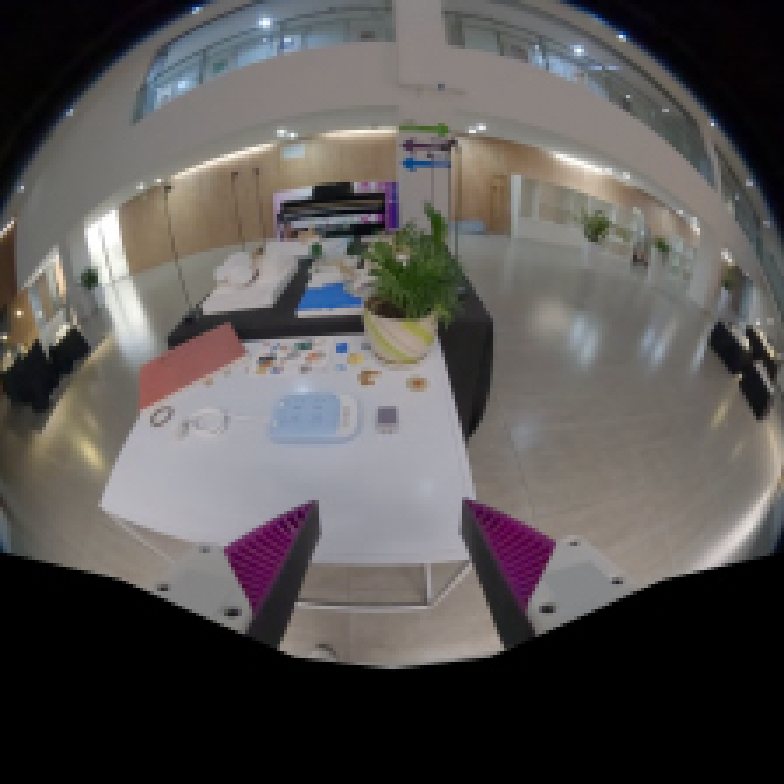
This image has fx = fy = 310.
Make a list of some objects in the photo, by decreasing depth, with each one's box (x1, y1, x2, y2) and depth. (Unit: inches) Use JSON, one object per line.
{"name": "potted green plant", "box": [578, 210, 612, 266], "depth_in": 140.5}
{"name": "blue folder", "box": [298, 284, 364, 318], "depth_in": 41.3}
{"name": "red folder", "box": [140, 326, 248, 410], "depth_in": 32.5}
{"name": "white cable", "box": [186, 410, 262, 438], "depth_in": 23.9}
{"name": "potted green plant", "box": [364, 203, 466, 364], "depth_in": 23.5}
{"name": "light blue power strip", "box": [270, 392, 360, 444], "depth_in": 23.1}

